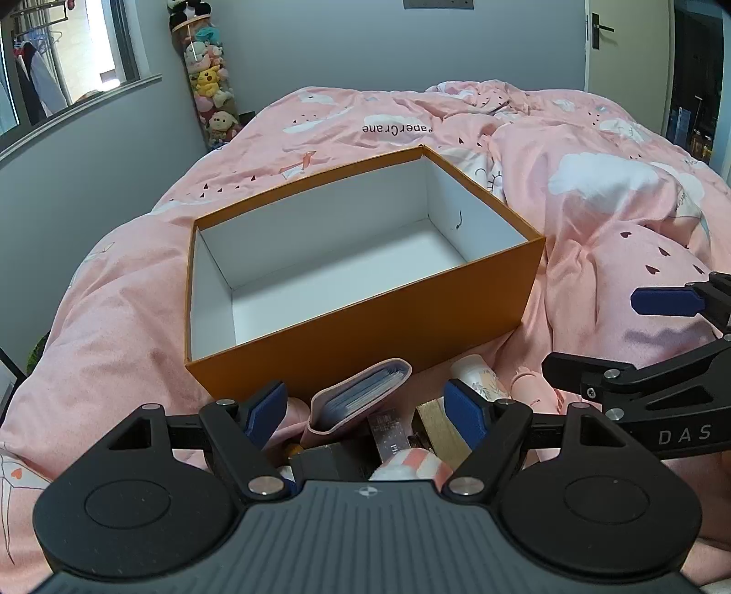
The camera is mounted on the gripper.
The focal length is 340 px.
Measure the straight-line distance from the floral white tube at (480, 377) to the rumpled pink duvet at (617, 206). In m, please. Tell me briefly.
It comes to 0.265 m.
I'm wondering how far the orange box at (366, 329) is from the gold box at (441, 430). In m, please. Tell me briefly.
I'd say 0.092 m.
Which has the larger distance to the camera, the pink card holder at (361, 398) or the floral white tube at (480, 377)? Tell me briefly.
I think the floral white tube.
Find the distance between the surface at (159, 82) and the camera. In m, please. Tell me briefly.
1.418 m or so.
Estimate depth: the gold box at (441, 430). In m, please. Tell me briefly.
Depth: 0.231 m.
What's the distance to the orange box at (366, 329) from the camera position? In m, please. Tell me briefly.
0.244 m or so.
How much extra distance from the camera does the surface at (313, 38) have compared with the surface at (647, 274)? In m, please. Tell me briefly.
The gap is 1.433 m.
Compute the depth of the rumpled pink duvet at (617, 206) in camera coordinates. In m, please. Tell me briefly.
I'd say 0.308 m.
